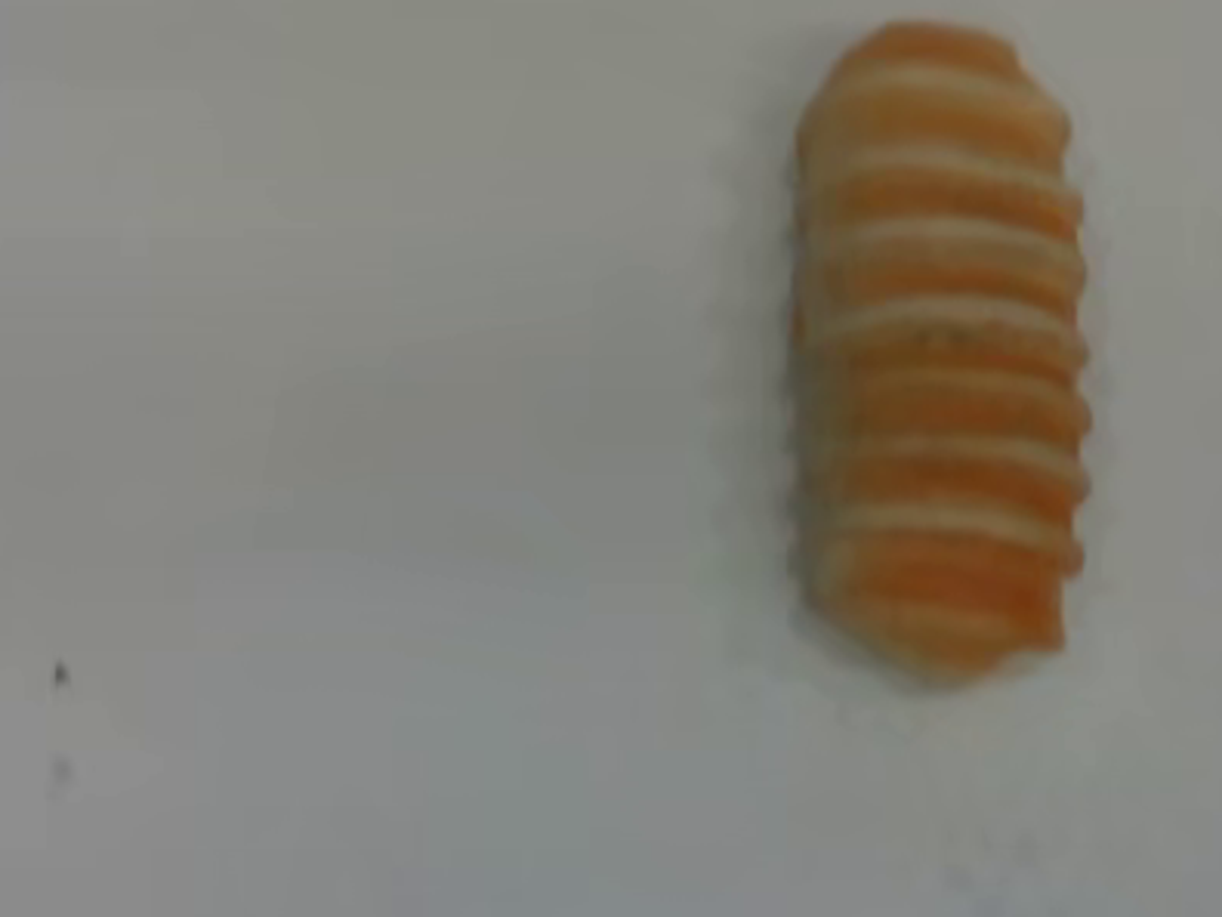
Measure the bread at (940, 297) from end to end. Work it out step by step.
Actual span ~ 13.8 cm
Opposite edges: (929, 25), (956, 679)
Span in the image = sqrt((956 - 929)**2 + (679 - 25)**2) = 655 px
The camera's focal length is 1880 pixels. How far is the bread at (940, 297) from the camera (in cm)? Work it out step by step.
Distance = focal length * actual span / span in the image = 1880 * 13.8 / 655 = 39.6 cm
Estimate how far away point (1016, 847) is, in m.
0.386
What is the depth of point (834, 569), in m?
0.372
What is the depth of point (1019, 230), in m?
0.388
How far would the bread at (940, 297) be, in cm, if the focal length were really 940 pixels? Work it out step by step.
Distance = focal length * actual span / span in the image = 940 * 13.8 / 655 = 19.8 cm
